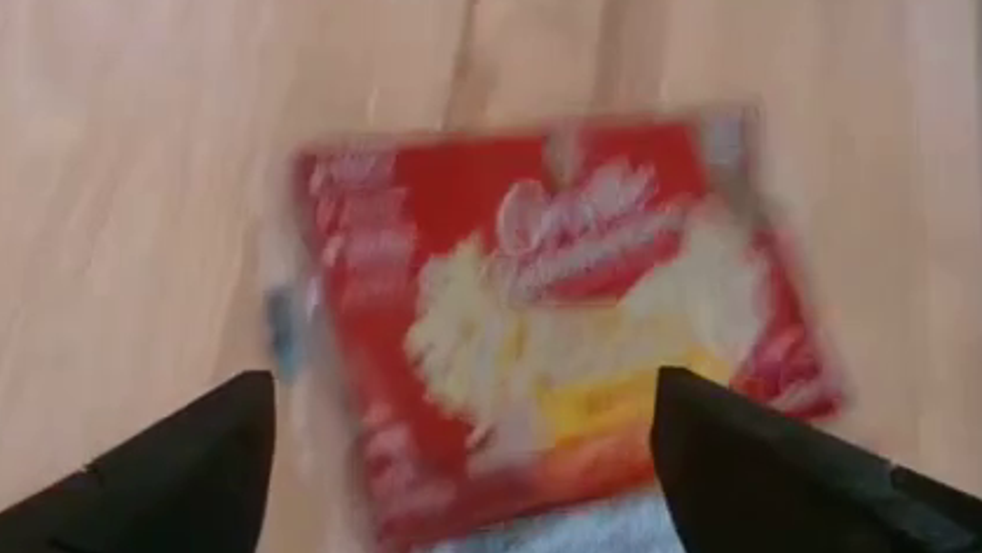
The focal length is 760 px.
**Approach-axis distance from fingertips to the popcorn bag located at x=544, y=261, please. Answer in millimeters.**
I'd say 100 mm.

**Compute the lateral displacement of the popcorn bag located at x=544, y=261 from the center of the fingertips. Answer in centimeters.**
It's 3.0 cm right.

